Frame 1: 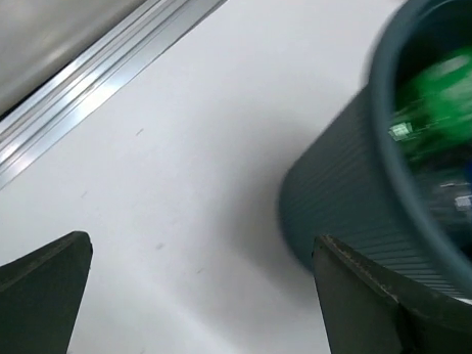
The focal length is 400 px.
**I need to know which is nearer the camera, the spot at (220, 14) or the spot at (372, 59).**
the spot at (372, 59)

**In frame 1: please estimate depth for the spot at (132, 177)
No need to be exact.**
17 in

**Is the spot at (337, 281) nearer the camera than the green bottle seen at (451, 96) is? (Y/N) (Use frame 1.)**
Y

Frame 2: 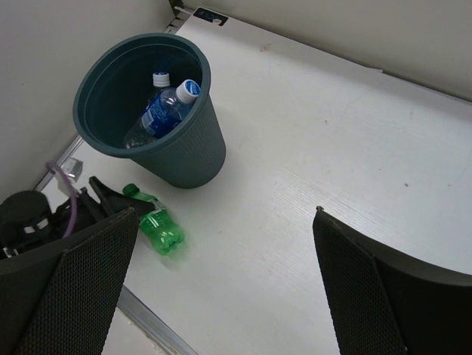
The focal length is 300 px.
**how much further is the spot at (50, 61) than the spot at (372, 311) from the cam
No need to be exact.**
24 in

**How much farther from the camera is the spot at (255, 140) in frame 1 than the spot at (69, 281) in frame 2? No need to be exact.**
15 in

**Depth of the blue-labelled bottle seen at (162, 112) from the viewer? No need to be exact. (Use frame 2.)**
18 in

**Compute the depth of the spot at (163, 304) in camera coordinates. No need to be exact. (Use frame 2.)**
23 in

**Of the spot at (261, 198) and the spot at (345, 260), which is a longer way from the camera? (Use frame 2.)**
the spot at (261, 198)

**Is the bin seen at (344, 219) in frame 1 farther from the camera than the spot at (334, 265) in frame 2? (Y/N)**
Y

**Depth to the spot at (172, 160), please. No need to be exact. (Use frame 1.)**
17 in

